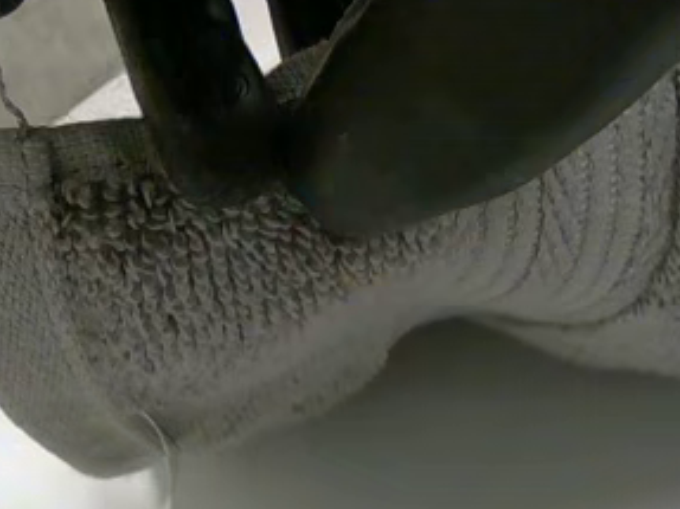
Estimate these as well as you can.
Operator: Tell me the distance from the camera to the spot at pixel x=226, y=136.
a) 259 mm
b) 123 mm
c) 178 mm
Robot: b) 123 mm
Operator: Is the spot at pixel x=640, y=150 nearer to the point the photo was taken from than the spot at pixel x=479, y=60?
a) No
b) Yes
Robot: a) No
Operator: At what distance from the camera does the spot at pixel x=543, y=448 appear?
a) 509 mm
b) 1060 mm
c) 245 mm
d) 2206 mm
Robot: c) 245 mm
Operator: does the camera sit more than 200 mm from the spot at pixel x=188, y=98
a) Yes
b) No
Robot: b) No
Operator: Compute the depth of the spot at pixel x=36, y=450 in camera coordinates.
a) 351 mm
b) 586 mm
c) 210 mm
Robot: a) 351 mm
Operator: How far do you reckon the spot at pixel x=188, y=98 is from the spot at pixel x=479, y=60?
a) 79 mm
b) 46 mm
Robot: b) 46 mm
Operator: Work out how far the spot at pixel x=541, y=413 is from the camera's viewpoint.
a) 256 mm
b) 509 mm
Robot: a) 256 mm
